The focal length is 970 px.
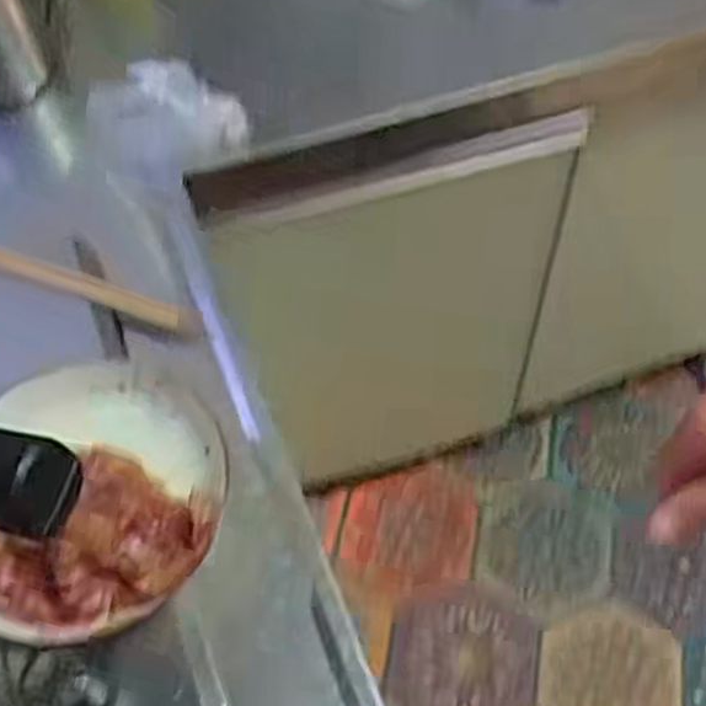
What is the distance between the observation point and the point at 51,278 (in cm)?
72.4

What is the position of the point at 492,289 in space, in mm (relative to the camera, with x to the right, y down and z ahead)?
(191, -87, 1310)

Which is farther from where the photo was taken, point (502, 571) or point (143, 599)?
point (502, 571)

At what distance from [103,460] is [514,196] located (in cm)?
67.9

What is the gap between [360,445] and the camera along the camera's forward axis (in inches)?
60.25

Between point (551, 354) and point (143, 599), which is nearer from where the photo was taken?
point (143, 599)

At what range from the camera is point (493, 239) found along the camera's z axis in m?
1.22

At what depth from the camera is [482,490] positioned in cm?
149.0

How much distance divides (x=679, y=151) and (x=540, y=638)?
0.70 m

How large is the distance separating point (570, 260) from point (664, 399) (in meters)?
0.38

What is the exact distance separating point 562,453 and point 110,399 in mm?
1012

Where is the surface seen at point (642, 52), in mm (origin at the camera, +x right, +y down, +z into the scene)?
(268, -278, 879)

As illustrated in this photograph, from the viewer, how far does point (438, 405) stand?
148.8 cm

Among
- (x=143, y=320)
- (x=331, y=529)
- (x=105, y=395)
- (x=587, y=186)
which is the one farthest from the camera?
(x=331, y=529)

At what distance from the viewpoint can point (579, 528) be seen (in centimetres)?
148.9

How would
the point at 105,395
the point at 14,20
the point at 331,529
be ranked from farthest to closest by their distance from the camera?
the point at 331,529
the point at 14,20
the point at 105,395

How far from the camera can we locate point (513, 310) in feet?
4.43

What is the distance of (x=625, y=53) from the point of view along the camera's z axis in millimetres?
872

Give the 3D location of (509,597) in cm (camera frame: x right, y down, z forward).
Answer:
(23.5, 36.5, 144.2)

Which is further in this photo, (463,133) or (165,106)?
(463,133)

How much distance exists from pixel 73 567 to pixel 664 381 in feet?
3.78

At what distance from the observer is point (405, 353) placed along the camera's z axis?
139.5 cm

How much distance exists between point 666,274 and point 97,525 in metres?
1.00
